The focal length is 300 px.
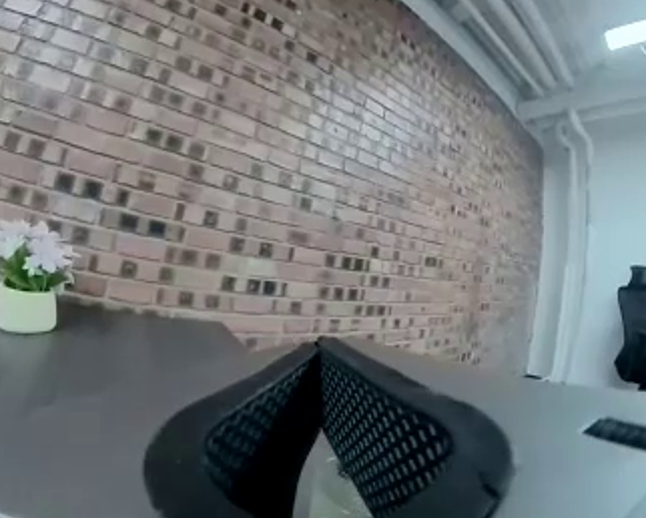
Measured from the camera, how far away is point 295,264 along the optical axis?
40.97 inches

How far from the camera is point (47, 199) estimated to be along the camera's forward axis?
0.594 m

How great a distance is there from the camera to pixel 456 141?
156.3cm

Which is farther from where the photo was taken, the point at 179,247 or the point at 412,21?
the point at 412,21

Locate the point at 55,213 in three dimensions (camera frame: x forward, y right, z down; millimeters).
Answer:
(613, -670, -75)

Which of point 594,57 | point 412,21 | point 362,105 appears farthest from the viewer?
point 594,57

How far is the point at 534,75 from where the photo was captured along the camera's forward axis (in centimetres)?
175.9

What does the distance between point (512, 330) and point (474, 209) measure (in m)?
1.248

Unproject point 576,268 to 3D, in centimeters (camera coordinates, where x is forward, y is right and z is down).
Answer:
(216.8, 212.7, 18.6)

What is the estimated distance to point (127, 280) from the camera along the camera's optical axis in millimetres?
746

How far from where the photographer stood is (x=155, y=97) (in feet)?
2.283

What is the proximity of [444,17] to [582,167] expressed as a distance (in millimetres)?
1863

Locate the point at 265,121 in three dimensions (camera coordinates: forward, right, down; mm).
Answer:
(897, -189, -439)

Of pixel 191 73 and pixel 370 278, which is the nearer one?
pixel 191 73

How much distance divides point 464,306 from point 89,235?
1.834m

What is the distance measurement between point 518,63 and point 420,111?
113.8 cm

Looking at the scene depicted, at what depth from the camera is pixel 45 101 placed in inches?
21.03

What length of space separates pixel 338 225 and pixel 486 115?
1532 millimetres

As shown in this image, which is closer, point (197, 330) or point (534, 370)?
point (197, 330)

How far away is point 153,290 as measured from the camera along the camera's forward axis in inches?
31.06

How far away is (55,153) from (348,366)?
0.878 m

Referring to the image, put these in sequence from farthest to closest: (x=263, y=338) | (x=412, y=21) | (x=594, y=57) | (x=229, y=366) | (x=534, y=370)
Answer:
(x=534, y=370), (x=594, y=57), (x=412, y=21), (x=263, y=338), (x=229, y=366)

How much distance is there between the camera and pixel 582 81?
168.4 centimetres
